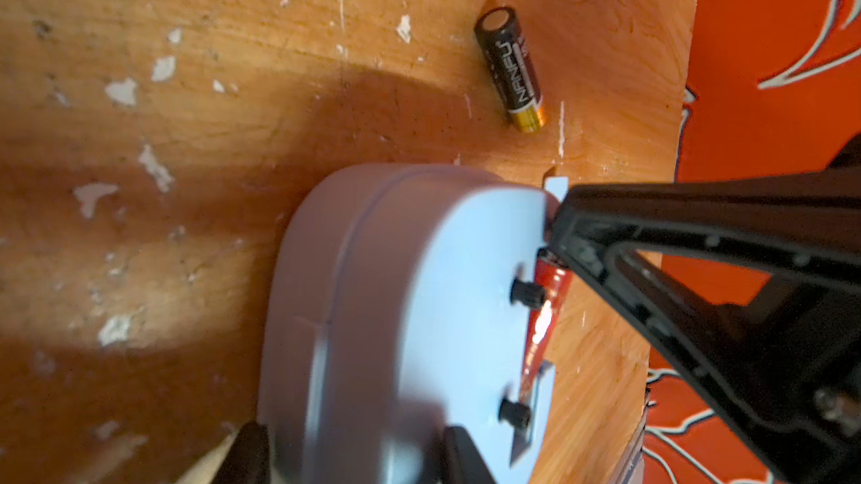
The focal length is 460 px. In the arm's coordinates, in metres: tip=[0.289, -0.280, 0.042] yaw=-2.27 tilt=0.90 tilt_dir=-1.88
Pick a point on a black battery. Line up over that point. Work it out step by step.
Black battery: at (508, 75)
Where the gripper would land: (365, 449)
Offset right in the picture ≈ 0.097 m
Offset up in the picture ≈ 0.076 m
Picture right, in the arm's axes = (cos(yaw), sin(yaw)) = (cos(-2.27), sin(-2.27)) = (-0.644, -0.765)
Picture up, in the arm's axes = (-sin(yaw), cos(yaw)) = (0.765, -0.644)
Move = offset right × picture right + offset up × picture up = 0.097 × (-0.644, -0.765) + 0.076 × (0.765, -0.644) = (-0.004, -0.123) m
New position = tip + move = (0.289, -0.280) + (-0.004, -0.123) = (0.285, -0.403) m
Length of the move = √((-0.004)² + (-0.123)²) = 0.123 m
Lined up already (within 0.02 m)? 0.123 ≥ 0.02, so no
